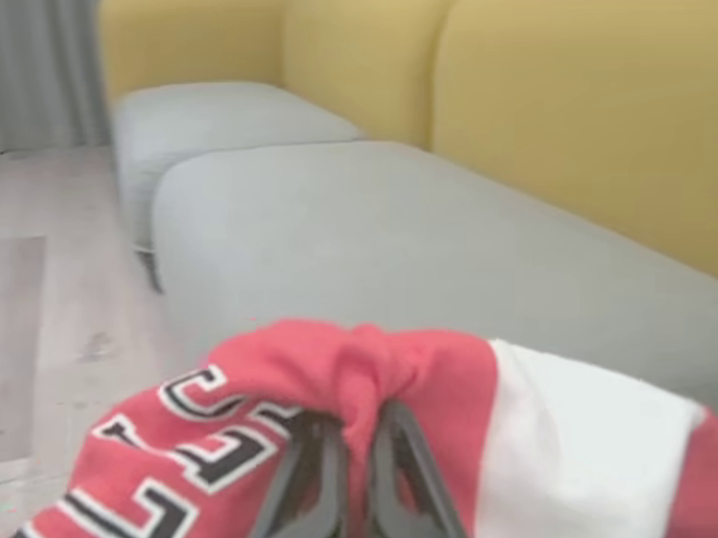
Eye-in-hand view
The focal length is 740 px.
- What's the z-distance of pixel (580,312) from the camera?
(a) 0.4 m (b) 0.7 m (c) 0.2 m
- (b) 0.7 m
- What's the z-distance of pixel (670,349) from the camera?
(a) 1.4 m (b) 0.7 m
- (b) 0.7 m
- Can you tell how far pixel (460,89) is from the camera?
(a) 0.6 m (b) 1.5 m (c) 1.0 m
- (b) 1.5 m
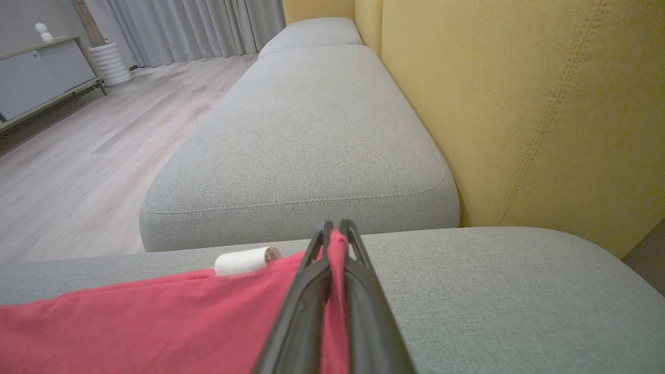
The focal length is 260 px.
- What's the z-distance of the yellow backrest located at (520,104) from the camera?
(a) 0.3 m (b) 0.2 m
- (a) 0.3 m
- What's the z-distance of pixel (340,75) from the camera?
(a) 0.5 m (b) 0.8 m
- (b) 0.8 m
- Can you tell how far pixel (87,263) is from the camera?
(a) 0.2 m (b) 0.3 m (c) 0.1 m (d) 0.5 m
- (b) 0.3 m
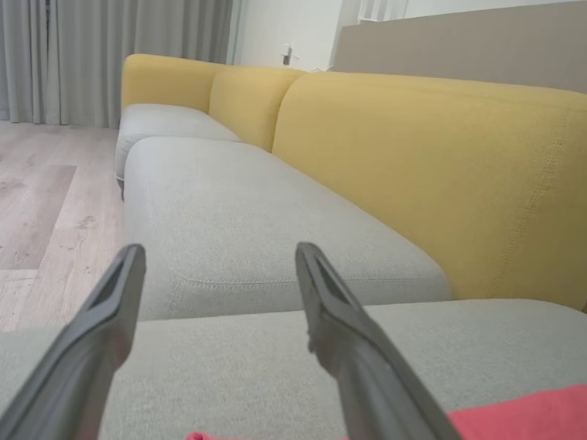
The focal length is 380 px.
- What's the z-distance of the garment located at (543,431) from the camera?
(a) 0.5 m (b) 0.3 m
- (b) 0.3 m
- What's the z-distance of pixel (100,224) from the camera?
(a) 0.7 m (b) 1.4 m
- (b) 1.4 m
- Can you tell how far pixel (8,8) is from the camera?
(a) 9.9 m (b) 6.3 m (c) 4.0 m (d) 2.6 m
- (d) 2.6 m
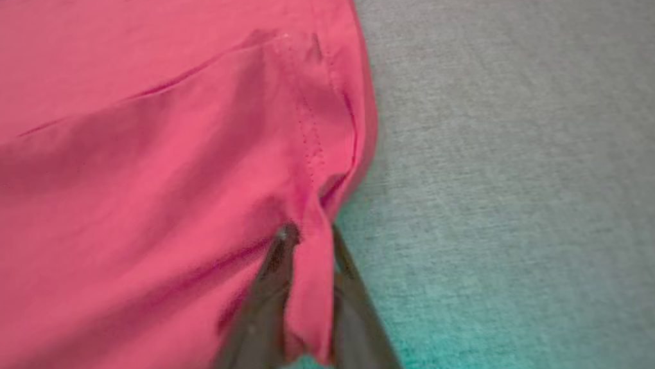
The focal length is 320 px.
- What's the z-distance of the garment located at (84,175) from the camera?
(a) 0.2 m (b) 0.5 m (c) 0.1 m (d) 0.3 m
- (c) 0.1 m
- What's the z-distance of pixel (102,135) from the camera?
(a) 0.1 m (b) 0.2 m
- (a) 0.1 m
- Can you tell how far pixel (56,266) is from the camera?
(a) 0.1 m (b) 0.2 m
- (a) 0.1 m
